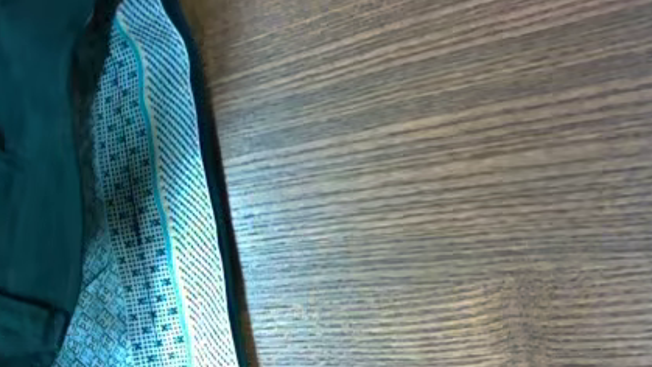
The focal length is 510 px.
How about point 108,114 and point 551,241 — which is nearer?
point 551,241

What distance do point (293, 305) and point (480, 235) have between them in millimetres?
58

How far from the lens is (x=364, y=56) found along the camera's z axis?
143 mm

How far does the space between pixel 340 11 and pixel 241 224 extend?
69 mm

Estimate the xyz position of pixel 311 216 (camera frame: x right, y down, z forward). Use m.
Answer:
(-0.004, 0.010, 0.149)

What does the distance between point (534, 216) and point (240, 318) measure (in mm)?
91

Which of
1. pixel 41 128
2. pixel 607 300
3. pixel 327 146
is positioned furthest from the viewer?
pixel 41 128

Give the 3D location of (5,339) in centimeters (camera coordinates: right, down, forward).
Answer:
(-12.2, 5.9, 18.2)

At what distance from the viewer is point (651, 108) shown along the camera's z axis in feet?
0.39

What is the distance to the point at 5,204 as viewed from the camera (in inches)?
7.02

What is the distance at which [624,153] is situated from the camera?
121 mm

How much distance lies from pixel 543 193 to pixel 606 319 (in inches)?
1.31

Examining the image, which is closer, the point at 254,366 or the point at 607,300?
the point at 607,300

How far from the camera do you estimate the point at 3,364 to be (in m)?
0.18

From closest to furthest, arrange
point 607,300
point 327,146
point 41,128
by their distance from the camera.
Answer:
point 607,300
point 327,146
point 41,128

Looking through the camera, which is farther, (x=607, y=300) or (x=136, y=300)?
(x=136, y=300)

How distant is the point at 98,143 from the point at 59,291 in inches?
2.17

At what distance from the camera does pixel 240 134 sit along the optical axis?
157 mm

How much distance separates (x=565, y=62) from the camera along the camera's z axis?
0.12 m

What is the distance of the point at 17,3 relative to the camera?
16.4 centimetres

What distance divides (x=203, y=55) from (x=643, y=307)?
13.9 centimetres

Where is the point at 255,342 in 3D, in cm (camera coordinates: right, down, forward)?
(-2.2, 5.0, 15.6)

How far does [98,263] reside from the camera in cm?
16.7
